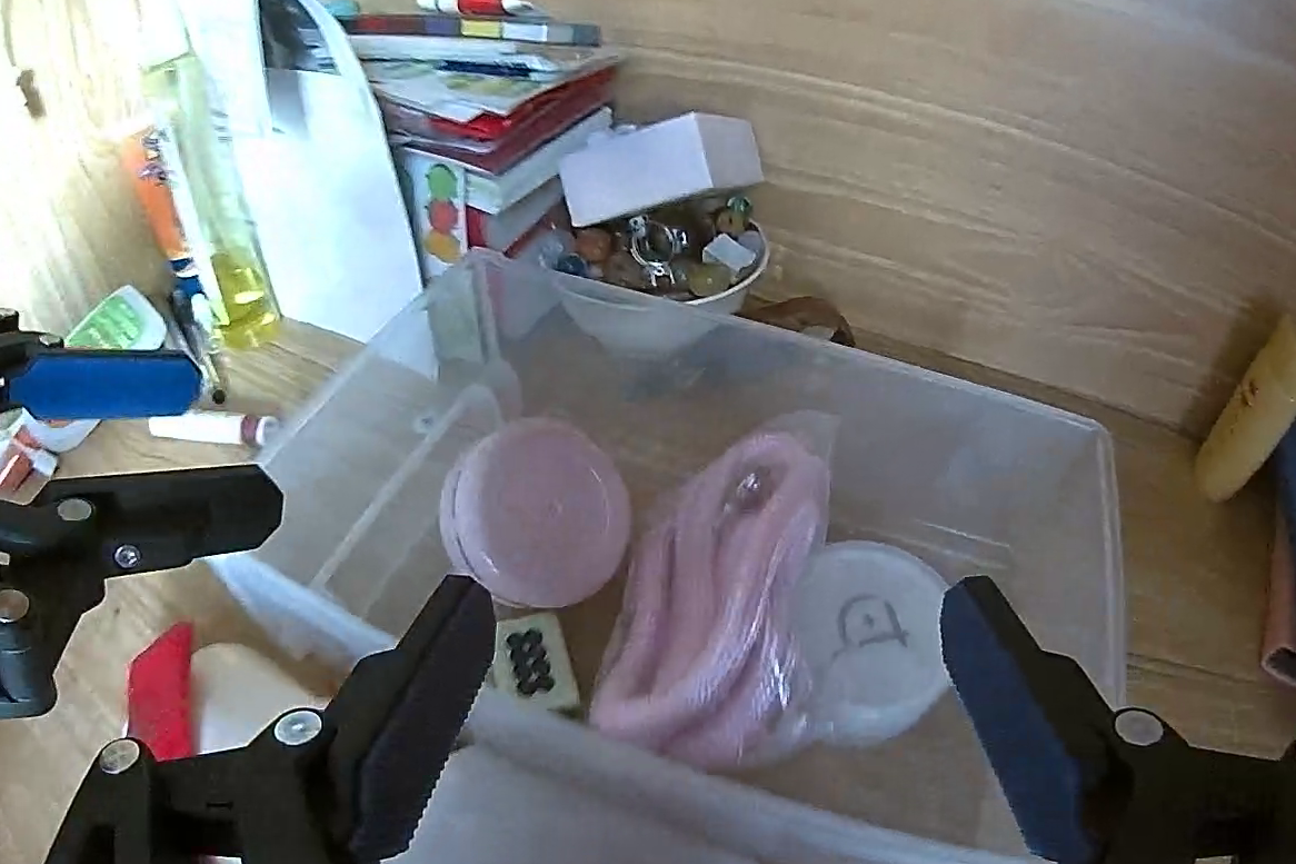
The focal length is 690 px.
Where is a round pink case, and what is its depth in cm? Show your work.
Position in the image: (537, 513)
Edge pixels: (491, 432), (576, 603)
Size in the image = sqrt((576 - 491)**2 + (603 - 432)**2) = 191 px
Real size ~ 6.0 cm
Distance from the camera = focal length * real size / size in the image = 690 * 6.0 / 191 = 21.7 cm
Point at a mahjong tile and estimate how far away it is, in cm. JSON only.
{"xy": [537, 657], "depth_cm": 20.1}
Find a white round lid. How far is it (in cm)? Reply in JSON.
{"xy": [876, 641], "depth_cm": 20.0}
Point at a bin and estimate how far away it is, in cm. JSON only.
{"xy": [1104, 563], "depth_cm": 17.6}
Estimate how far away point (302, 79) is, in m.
0.225
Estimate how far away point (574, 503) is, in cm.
21.2
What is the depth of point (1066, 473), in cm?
22.8
